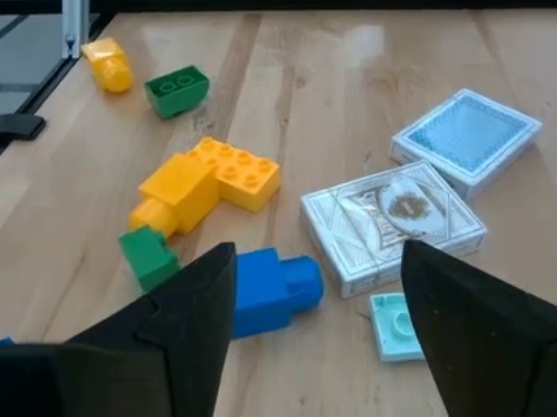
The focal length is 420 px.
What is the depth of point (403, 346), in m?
0.20
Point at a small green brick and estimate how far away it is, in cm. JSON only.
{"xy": [152, 260], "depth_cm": 22.1}
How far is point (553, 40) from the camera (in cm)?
41.1
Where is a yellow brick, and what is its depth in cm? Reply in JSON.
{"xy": [247, 174], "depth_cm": 27.6}
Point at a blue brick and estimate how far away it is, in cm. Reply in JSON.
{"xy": [279, 291], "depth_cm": 20.5}
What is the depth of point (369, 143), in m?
0.32
